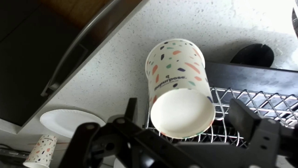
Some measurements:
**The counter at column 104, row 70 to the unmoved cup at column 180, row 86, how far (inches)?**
10.9 in.

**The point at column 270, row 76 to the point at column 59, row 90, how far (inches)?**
19.1 in.

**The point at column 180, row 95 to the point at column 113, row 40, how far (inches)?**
8.7 in.

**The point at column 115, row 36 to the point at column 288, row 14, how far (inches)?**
11.2 in.

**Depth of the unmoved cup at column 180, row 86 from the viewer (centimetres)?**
14.5 cm.

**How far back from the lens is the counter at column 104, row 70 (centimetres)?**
38.8 cm.

